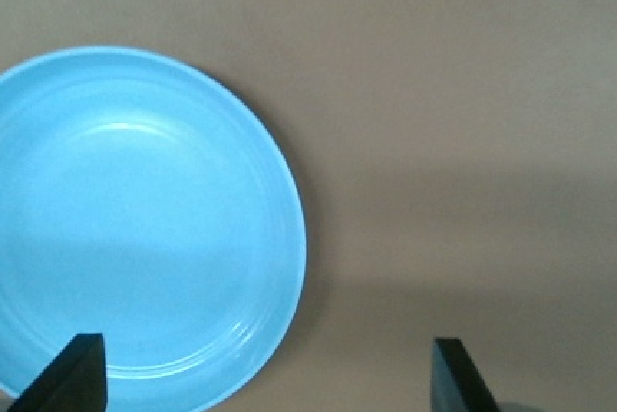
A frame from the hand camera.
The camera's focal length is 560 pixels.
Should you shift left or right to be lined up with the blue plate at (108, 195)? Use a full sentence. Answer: To center on the blue plate at (108, 195), the arm must translate left.
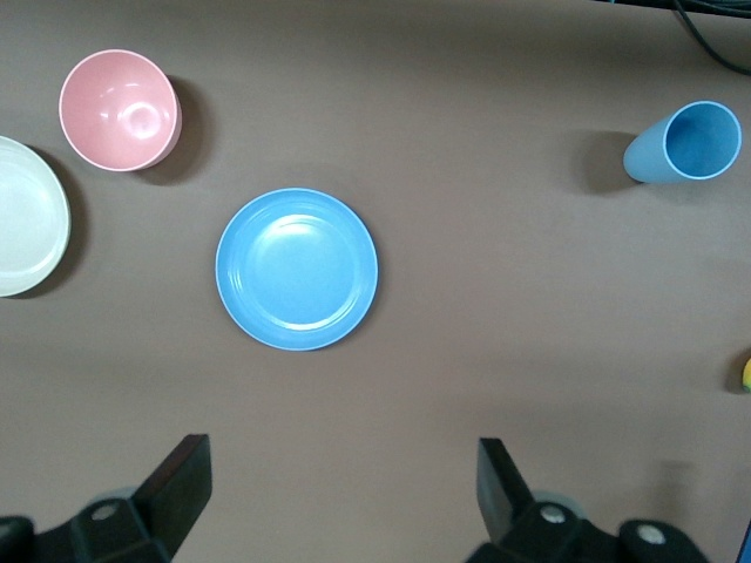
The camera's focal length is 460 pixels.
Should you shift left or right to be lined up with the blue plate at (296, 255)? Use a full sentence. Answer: To center on the blue plate at (296, 255), the arm must translate left.
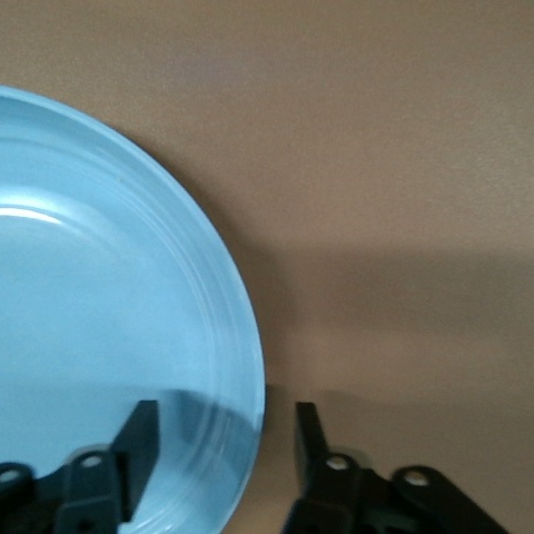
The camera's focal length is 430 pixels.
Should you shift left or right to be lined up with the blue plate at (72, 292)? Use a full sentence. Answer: To center on the blue plate at (72, 292), the arm must translate left.
